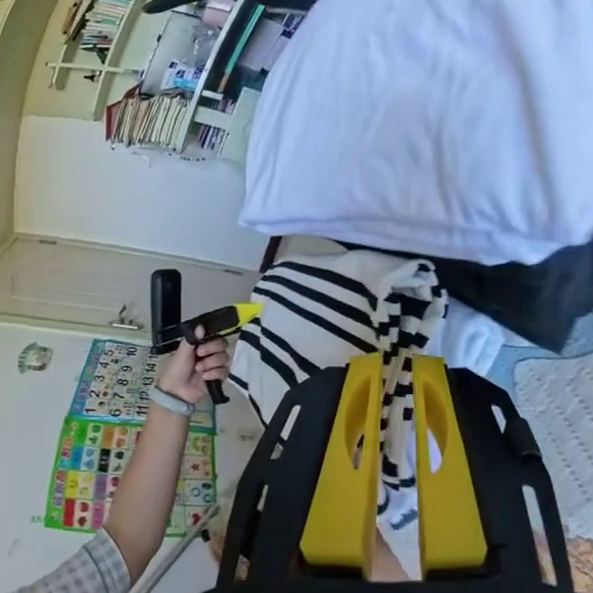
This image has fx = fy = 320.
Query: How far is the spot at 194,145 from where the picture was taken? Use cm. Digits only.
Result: 202.9
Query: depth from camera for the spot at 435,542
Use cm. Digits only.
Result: 4.7
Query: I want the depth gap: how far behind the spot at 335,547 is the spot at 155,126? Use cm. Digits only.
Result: 177.0
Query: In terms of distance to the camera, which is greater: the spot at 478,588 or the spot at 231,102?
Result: spot at 231,102
